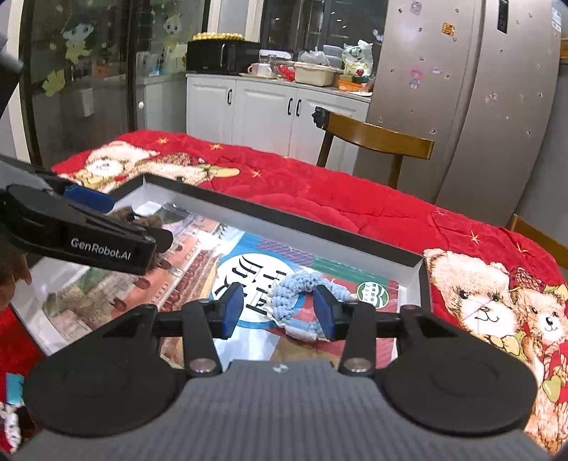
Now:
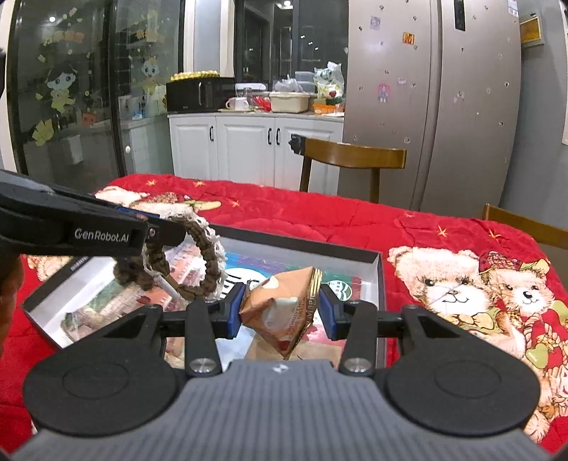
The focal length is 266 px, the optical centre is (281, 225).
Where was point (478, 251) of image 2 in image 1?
[508, 266]
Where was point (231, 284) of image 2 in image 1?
[248, 274]
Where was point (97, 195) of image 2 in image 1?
[100, 152]
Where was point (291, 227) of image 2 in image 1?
[319, 210]
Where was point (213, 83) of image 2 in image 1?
[236, 46]
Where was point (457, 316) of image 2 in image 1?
[488, 337]
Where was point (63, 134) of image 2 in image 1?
[75, 86]
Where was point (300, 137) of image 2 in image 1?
[325, 111]
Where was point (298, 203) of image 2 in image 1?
[326, 182]
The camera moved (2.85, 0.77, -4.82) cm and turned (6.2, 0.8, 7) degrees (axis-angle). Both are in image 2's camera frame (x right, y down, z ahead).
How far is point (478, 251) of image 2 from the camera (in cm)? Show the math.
In image 1: (508, 266)
Lens distortion: too large to triangulate
Depth ≈ 31.3 cm
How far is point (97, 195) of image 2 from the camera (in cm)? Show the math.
In image 1: (100, 152)
Lens distortion: too large to triangulate
Depth ≈ 46.9 cm
